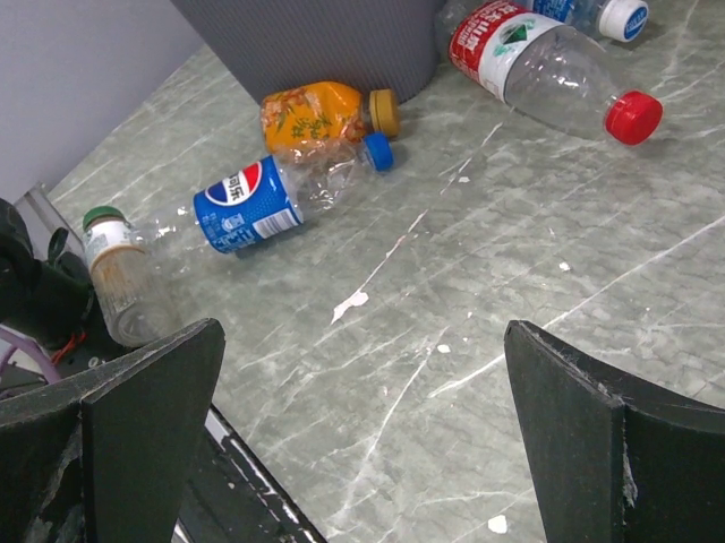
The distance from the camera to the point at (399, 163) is 42.5 cm.
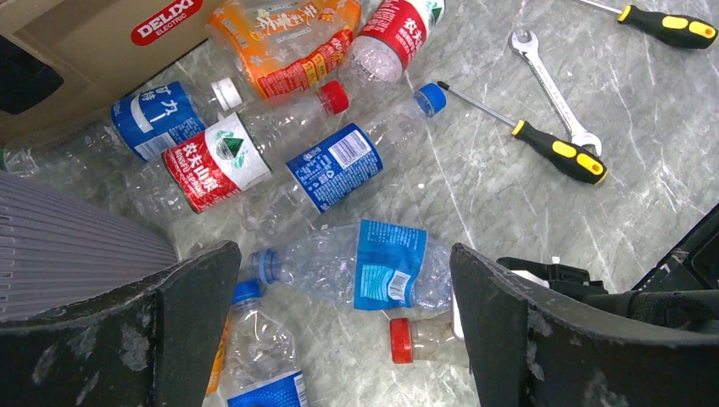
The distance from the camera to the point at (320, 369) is 35.6 cm.
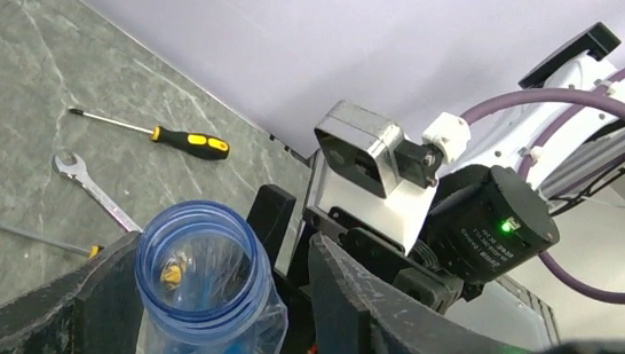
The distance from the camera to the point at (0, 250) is 38.7 cm.
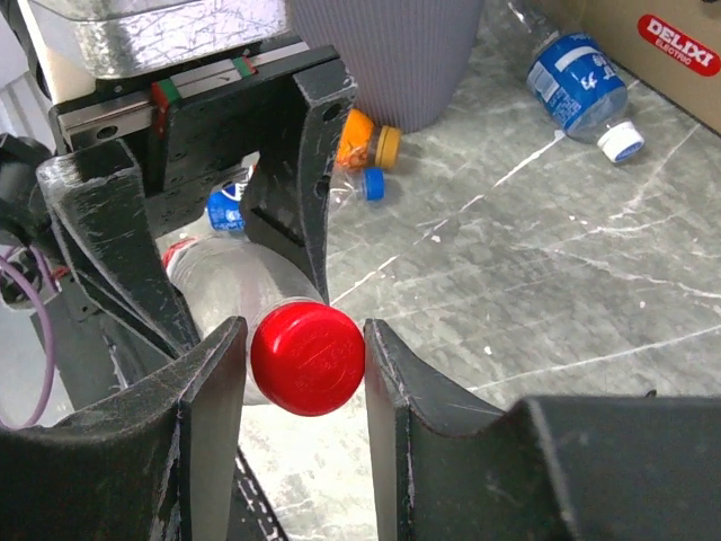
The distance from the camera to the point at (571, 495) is 3.2 cm.
